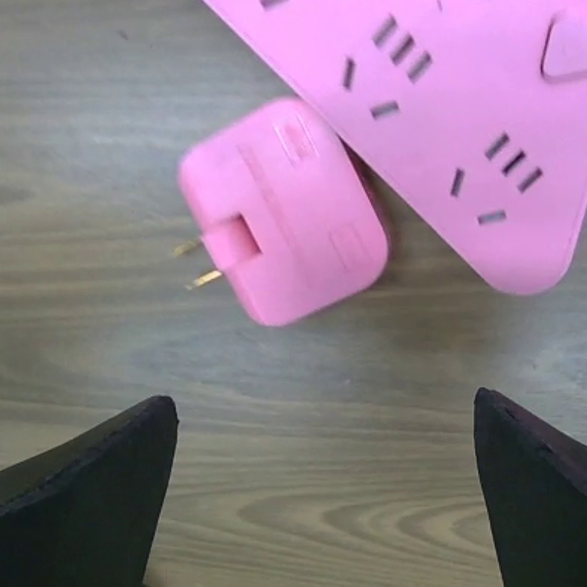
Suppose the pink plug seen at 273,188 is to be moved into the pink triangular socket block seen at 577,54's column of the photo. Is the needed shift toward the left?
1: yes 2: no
2: no
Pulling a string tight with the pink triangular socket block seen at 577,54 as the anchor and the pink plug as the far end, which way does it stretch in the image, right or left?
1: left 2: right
1: left
